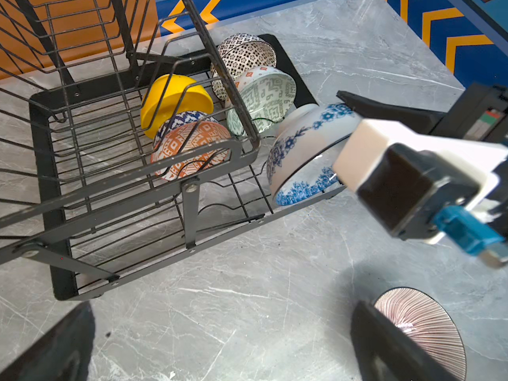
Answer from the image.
Question: Is the dark-white bowl located at (x=242, y=52) located at the right of the gripper, in this picture? Reply YES or NO.
Answer: YES.

Question: How far apart sideways are the gripper tips and the yellow bowl located at (x=175, y=97), and in what direction in cm? Use signs: + is right.
Answer: -6

Question: Tell me how to nudge the arm so it's aiming right at the blue-white floral bowl located at (x=302, y=147). (Unit: cm) Count right and down as positive.
Answer: [6, -1]

Question: how far left or right do the fingers have to go to be in line with the pale green bowl located at (x=263, y=97)
(Unit: cm) Use signs: + is right.
Answer: 7

Question: In the image seen by the wrist camera, must the arm shift upward or downward to aim at the dark-white bowl located at (x=242, y=52)?
Answer: up

